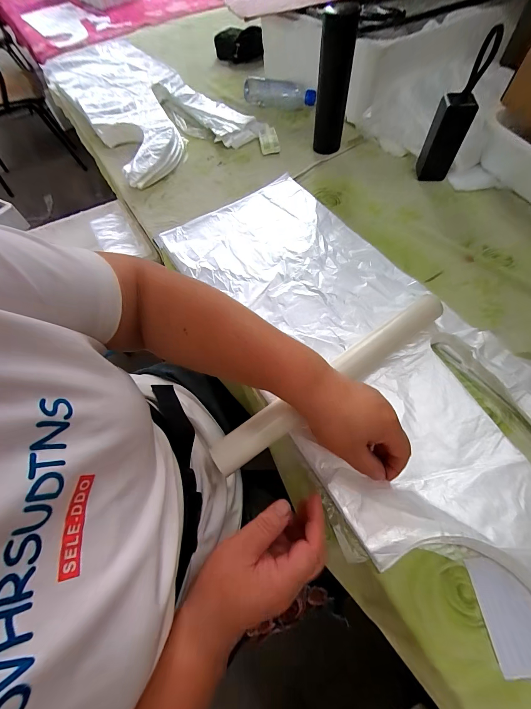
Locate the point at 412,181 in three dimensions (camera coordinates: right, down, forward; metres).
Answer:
(0.315, -0.370, 0.611)

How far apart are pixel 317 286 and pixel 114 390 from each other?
34.6 cm

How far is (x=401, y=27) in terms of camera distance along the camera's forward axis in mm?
602

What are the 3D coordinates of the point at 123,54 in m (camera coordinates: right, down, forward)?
(-0.491, -1.036, 0.983)

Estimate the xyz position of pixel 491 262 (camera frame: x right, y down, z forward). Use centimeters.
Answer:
(38.4, -15.6, 48.4)

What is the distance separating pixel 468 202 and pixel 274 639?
47.20 inches

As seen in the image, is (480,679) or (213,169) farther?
(213,169)

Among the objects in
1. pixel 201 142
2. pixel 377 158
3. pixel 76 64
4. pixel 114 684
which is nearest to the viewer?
pixel 114 684

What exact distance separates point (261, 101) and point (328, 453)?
96.7 cm

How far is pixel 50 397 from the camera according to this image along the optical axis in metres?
0.19

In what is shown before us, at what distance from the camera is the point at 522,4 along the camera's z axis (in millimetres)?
650

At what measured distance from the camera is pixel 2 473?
0.516ft

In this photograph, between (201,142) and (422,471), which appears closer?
(422,471)

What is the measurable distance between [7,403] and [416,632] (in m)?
0.39

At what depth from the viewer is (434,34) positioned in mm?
602

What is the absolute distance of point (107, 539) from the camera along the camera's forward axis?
19.6 centimetres

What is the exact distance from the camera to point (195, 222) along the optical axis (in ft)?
1.85

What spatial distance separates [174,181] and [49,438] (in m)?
0.68

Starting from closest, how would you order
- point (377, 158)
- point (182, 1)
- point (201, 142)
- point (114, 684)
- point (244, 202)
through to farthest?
point (114, 684) → point (244, 202) → point (377, 158) → point (201, 142) → point (182, 1)

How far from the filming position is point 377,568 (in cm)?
29.2

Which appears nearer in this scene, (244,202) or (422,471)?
(422,471)

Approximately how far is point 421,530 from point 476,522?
5.6cm

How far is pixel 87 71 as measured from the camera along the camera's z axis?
37.11 inches
